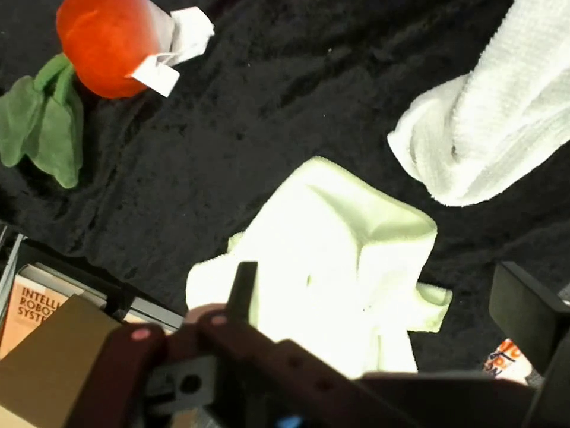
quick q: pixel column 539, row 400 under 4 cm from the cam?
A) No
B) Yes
A) No

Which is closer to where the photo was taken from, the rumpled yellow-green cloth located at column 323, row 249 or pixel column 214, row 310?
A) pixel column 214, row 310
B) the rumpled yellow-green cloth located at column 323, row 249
A) pixel column 214, row 310

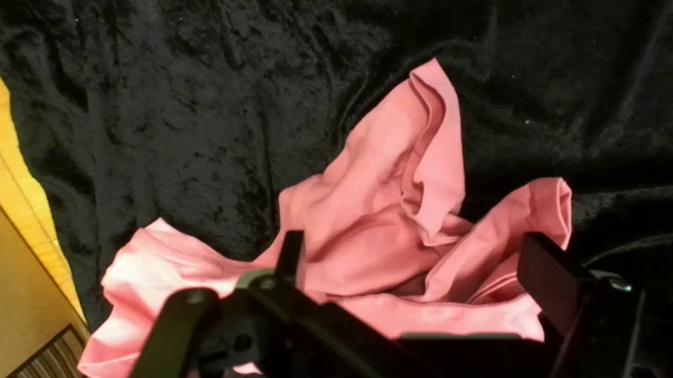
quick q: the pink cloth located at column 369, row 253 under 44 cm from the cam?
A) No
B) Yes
B) Yes

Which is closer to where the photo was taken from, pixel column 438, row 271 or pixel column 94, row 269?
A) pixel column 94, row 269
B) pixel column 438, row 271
B) pixel column 438, row 271

